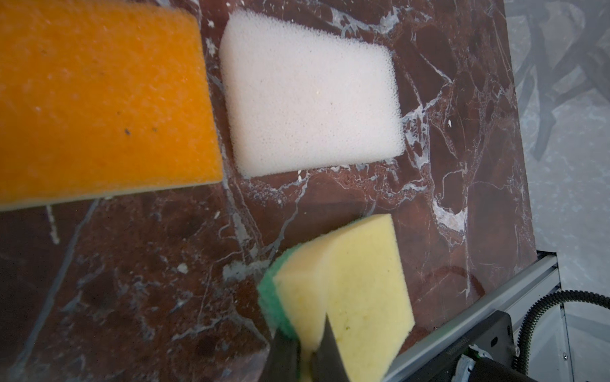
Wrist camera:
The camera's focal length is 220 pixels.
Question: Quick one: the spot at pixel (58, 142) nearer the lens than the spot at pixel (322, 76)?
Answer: yes

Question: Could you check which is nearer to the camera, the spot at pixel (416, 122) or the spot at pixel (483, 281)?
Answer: spot at pixel (416, 122)

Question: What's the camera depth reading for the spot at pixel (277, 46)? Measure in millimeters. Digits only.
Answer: 111

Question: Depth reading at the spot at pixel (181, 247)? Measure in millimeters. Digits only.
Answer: 108

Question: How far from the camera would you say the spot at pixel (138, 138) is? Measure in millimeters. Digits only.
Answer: 86

